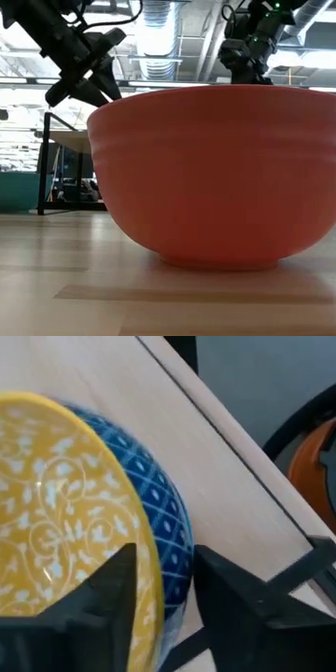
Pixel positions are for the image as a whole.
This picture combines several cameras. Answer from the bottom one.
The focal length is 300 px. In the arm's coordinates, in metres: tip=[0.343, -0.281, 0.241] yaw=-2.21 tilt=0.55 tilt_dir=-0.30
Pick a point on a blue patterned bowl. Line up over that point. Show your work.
Blue patterned bowl: pixel (168, 513)
Spot straight below the gripper: (167, 557)
Error right in the image ≈ 0.001 m
Error up in the image ≈ 0.015 m
Image right, in the arm's axes = (cos(yaw), sin(yaw)) = (cos(-2.21), sin(-2.21)) = (-0.597, -0.803)
Image up, in the arm's axes = (-sin(yaw), cos(yaw)) = (0.803, -0.597)
Move = error right × image right + error up × image up = 0.001 × (-0.597, -0.803) + 0.015 × (0.803, -0.597) = (0.011, -0.010) m
Target = tip + move = (0.343, -0.281) + (0.011, -0.010) = (0.354, -0.291) m
Distance to move = √(0.011² + (-0.010)²) = 0.015 m
Lined up already (within 0.02 m)? 0.015 < 0.02, so yes
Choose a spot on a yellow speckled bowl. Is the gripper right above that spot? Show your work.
Yellow speckled bowl: pixel (38, 513)
Spot straight below the gripper: (167, 557)
Error right in the image ≈ -0.078 m
Error up in the image ≈ 0.023 m
Image right, in the arm's axes = (cos(yaw), sin(yaw)) = (cos(-2.21), sin(-2.21)) = (-0.597, -0.803)
Image up, in the arm's axes = (-sin(yaw), cos(yaw)) = (0.803, -0.597)
Move = error right × image right + error up × image up = -0.078 × (-0.597, -0.803) + 0.023 × (0.803, -0.597) = (0.065, 0.049) m
Target = tip + move = (0.343, -0.281) + (0.065, 0.049) = (0.408, -0.232) m
Distance to move = √(0.065² + 0.049²) = 0.081 m
Lined up (within 0.02 m)? 0.081 ≥ 0.02, so no
